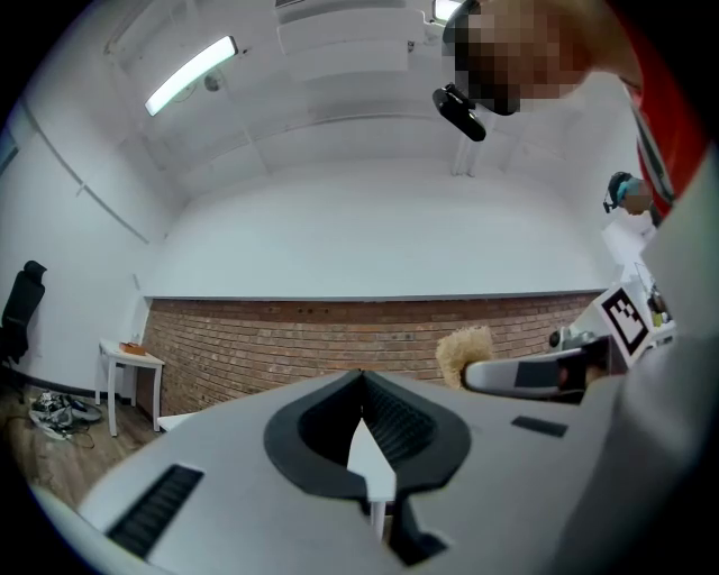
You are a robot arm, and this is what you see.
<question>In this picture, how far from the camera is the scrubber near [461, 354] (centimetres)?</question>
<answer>12.7 centimetres</answer>
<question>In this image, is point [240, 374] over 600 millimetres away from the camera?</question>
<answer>Yep</answer>
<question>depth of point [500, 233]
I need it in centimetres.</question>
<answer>117.2 centimetres</answer>
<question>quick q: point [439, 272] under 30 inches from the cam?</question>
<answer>Nope</answer>
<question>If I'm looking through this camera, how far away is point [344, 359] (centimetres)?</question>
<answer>101.9 centimetres</answer>
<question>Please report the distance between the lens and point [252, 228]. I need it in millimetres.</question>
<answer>1407 millimetres</answer>
